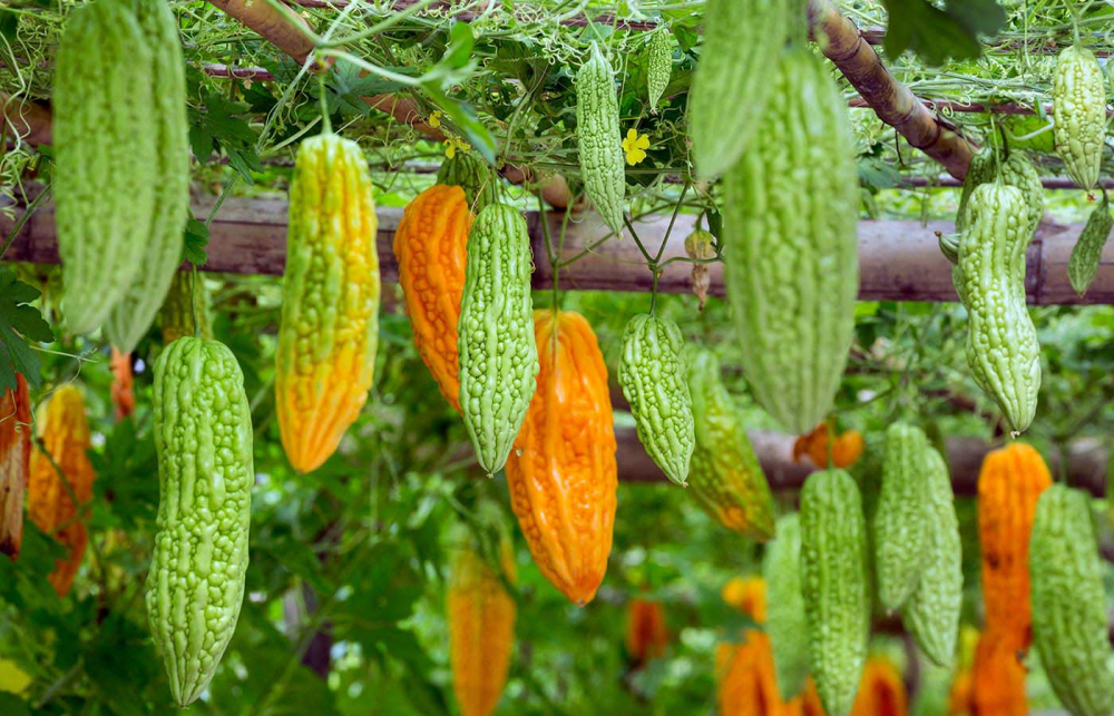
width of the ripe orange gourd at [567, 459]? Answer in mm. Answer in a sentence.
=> Width-wise, the ripe orange gourd at [567, 459] comes in at 84 mm.
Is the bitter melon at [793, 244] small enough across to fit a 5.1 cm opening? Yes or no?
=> no
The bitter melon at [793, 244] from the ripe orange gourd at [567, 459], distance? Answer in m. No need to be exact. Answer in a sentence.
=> The distance separating the bitter melon at [793, 244] and the ripe orange gourd at [567, 459] is roughly 0.52 m.
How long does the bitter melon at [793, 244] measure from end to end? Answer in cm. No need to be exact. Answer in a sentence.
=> A ruler laid along the bitter melon at [793, 244] would read about 20 cm.
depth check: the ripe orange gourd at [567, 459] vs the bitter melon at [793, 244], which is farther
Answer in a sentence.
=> As for the ripe orange gourd at [567, 459] and the bitter melon at [793, 244], the farther away is the ripe orange gourd.
